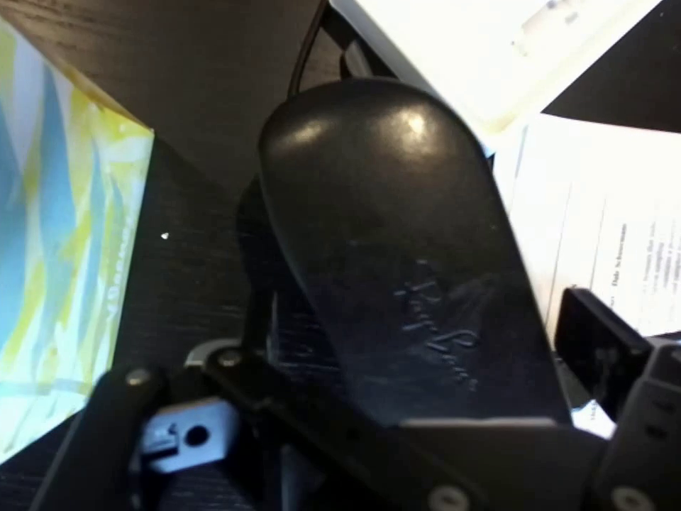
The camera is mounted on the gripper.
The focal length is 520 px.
> Give the depth of point (448, 305) relative to the camera. I need it in cm.
I'd say 16.3 cm.
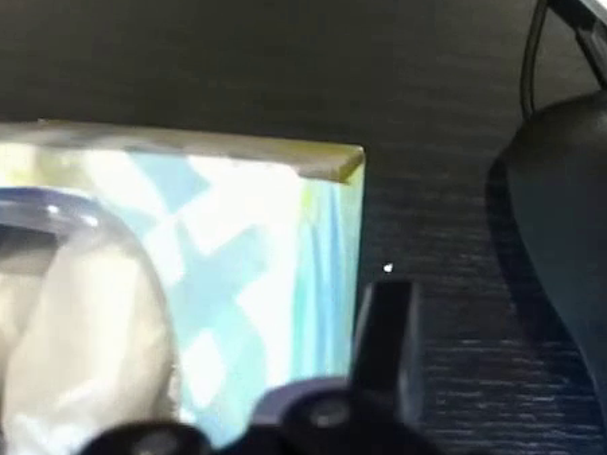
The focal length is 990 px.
> Give the depth of point (275, 224) relative to the camera. I need it in cm.
I'd say 22.9 cm.
